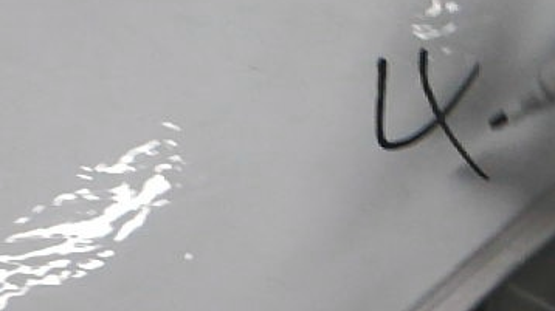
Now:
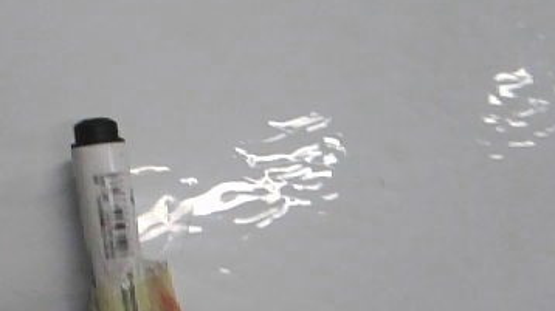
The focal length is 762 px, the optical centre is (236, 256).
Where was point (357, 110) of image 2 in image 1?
[29, 131]
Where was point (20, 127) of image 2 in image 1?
out of view
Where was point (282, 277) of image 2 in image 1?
out of view
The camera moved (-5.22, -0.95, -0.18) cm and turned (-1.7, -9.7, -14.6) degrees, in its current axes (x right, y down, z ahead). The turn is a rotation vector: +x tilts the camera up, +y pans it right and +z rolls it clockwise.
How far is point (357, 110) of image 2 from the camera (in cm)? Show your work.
Match in image 1: (29, 131)
Lens distortion: small
Without the rotation = (29, 131) rotated by (1.7, 9.7, 14.6) degrees = (200, 80)
Parallax in x = 200 - 357 = -157 px
Pixels from centre = 200 - 236 = -36 px
Depth = (focal length * move right - pixels from centre * move ahead) / parallax = (762 * (-5.22) - (-36) * (-0.18)) / (-157) = (-3977.64 - 6.48) / (-157) = -3984.12 / (-157) = 25.4 cm
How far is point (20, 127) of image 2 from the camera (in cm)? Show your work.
Match in image 1: out of view, so can't triangulate
Depth: about 22.9 cm
